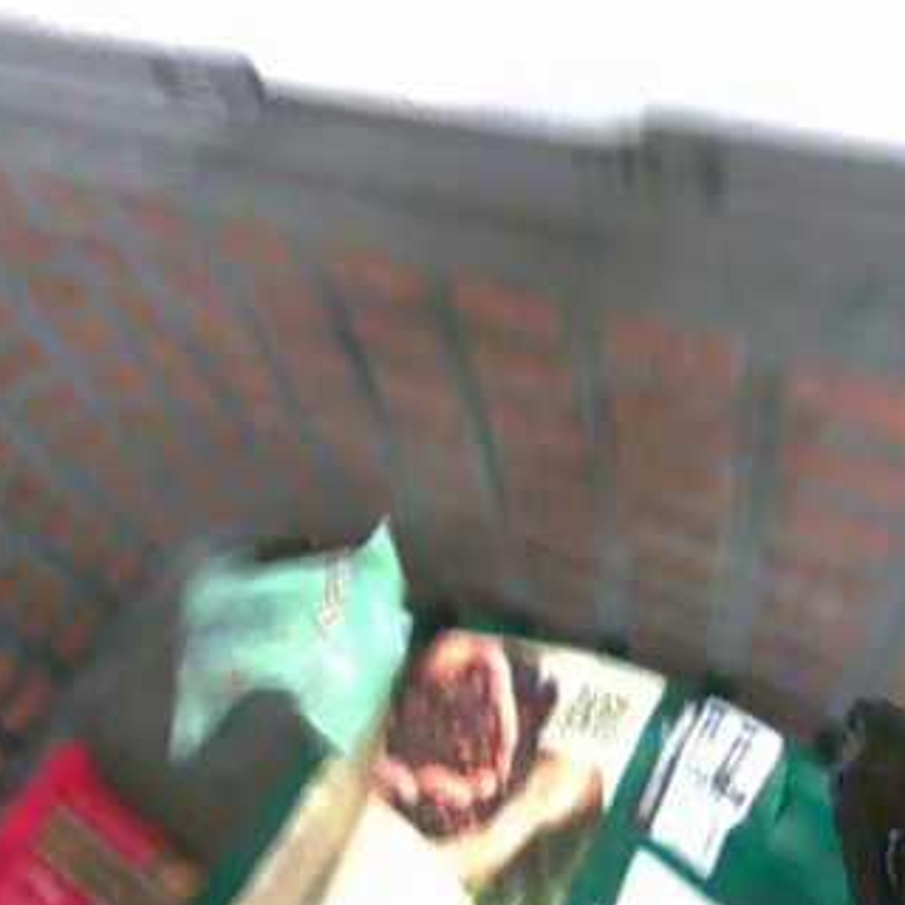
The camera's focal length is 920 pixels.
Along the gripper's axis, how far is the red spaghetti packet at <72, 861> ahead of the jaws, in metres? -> The red spaghetti packet at <72, 861> is 0.174 m ahead.
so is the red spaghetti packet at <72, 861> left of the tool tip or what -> Yes.
